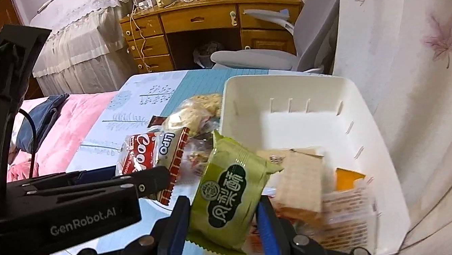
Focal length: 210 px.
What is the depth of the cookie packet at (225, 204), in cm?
12.6
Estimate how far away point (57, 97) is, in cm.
84.9
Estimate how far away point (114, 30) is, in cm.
120.8
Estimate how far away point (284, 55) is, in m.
0.92
